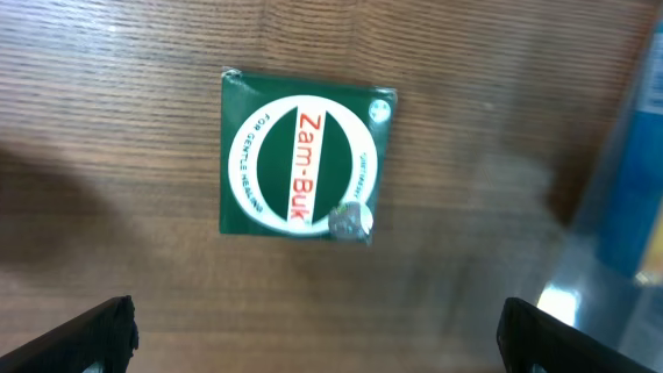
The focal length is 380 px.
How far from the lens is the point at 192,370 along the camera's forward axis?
0.202 m

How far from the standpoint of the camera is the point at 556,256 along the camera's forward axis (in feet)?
0.672

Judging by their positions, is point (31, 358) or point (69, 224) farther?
point (69, 224)

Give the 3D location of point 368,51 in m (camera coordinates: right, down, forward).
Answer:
(0.015, -0.056, 0.158)

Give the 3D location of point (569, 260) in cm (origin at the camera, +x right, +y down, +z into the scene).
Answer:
(12.8, 4.0, 20.6)

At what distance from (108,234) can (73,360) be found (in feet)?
0.372

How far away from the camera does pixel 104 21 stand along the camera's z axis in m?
0.142

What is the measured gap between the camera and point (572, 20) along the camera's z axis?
0.164m

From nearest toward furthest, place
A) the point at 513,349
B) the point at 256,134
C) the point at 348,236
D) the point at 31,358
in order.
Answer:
1. the point at 31,358
2. the point at 513,349
3. the point at 256,134
4. the point at 348,236

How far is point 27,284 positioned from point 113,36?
12.5 centimetres

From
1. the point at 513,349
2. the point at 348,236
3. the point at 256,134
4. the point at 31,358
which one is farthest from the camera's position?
the point at 348,236

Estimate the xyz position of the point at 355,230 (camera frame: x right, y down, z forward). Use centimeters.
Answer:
(1.0, 1.8, 15.7)

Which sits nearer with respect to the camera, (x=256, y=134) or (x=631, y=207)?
(x=256, y=134)

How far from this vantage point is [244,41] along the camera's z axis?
0.151 m

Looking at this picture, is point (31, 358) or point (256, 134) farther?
point (256, 134)

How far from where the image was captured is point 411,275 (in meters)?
0.198

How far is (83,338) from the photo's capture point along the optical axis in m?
0.074

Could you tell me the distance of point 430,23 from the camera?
6.20 inches

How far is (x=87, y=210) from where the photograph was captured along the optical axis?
0.166m

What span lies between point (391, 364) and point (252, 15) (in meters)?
0.195

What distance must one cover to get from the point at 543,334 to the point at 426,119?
4.35 inches

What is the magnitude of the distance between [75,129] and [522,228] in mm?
215

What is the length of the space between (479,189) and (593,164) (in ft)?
0.192
